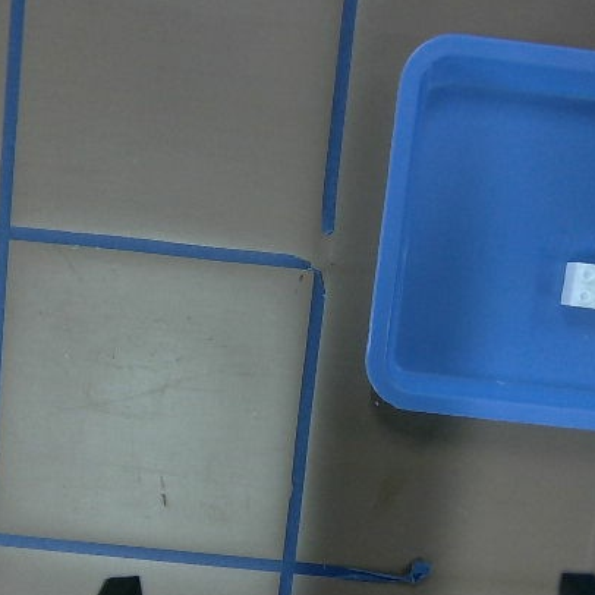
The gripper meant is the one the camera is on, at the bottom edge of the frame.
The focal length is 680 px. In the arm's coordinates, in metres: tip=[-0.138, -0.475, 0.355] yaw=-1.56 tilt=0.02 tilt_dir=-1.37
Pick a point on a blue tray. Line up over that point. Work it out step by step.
Blue tray: pixel (542, 159)
Spot straight below the gripper: (310, 364)
Error right in the image: about 0.175 m
Error up in the image: about 0.153 m
Image right, in the arm's axes = (cos(yaw), sin(yaw)) = (cos(-1.56), sin(-1.56)) = (0.011, -1.000)
Image up, in the arm's axes = (-sin(yaw), cos(yaw)) = (1.000, 0.011)
Move = error right * image right + error up * image up = 0.175 * (0.011, -1.000) + 0.153 * (1.000, 0.011) = (0.155, -0.173) m
Goal = tip + move = (-0.138, -0.475) + (0.155, -0.173) = (0.017, -0.648) m
Length of the move = sqrt(0.155^2 + (-0.173)^2) = 0.232 m
Lined up before moving (within 0.02 m)? 0.232 >= 0.02, so no
